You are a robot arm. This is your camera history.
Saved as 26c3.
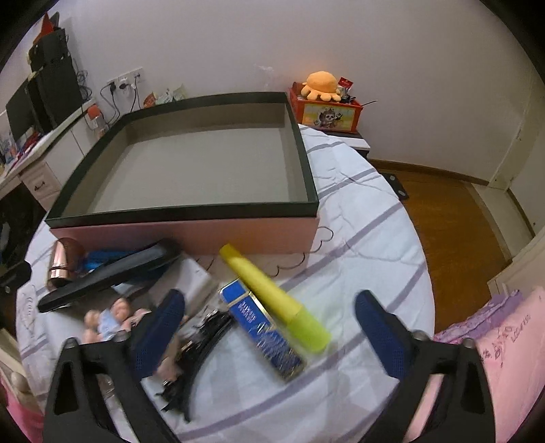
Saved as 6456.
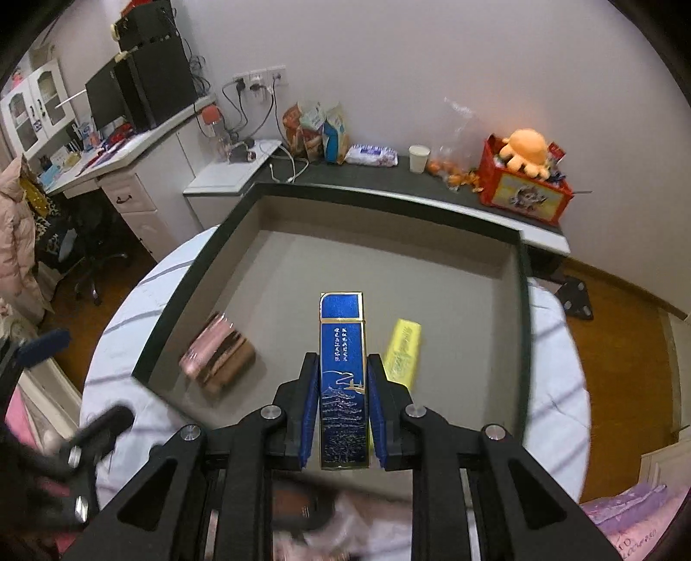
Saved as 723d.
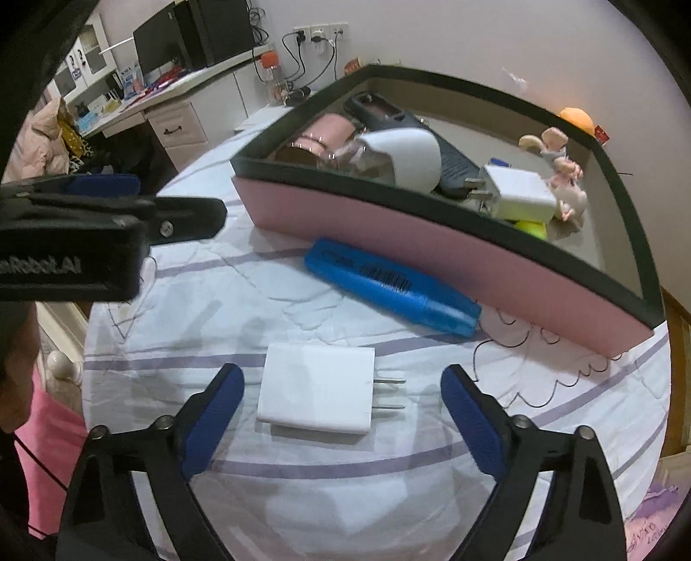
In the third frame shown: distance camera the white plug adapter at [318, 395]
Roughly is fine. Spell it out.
eleven centimetres
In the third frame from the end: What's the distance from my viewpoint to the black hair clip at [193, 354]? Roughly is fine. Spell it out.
twelve centimetres
